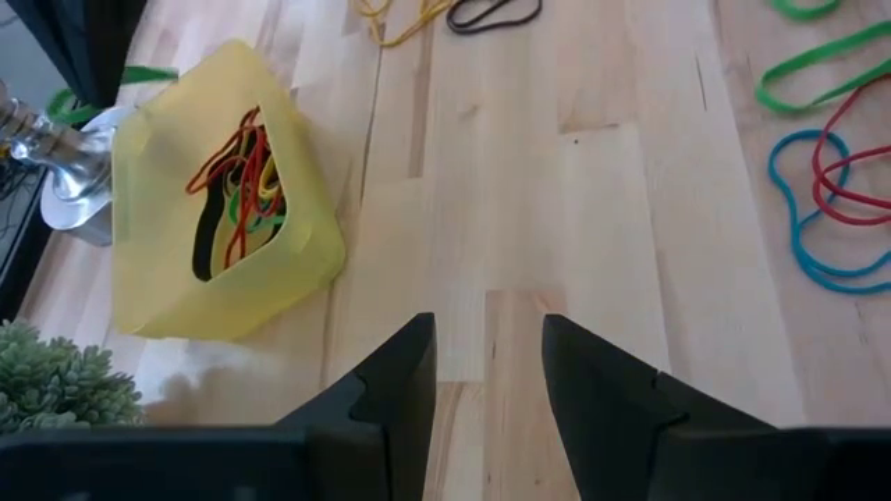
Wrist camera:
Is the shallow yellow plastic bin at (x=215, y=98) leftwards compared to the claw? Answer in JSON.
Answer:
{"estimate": true}
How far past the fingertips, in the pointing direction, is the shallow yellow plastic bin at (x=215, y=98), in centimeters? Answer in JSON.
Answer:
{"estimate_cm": 26.4}
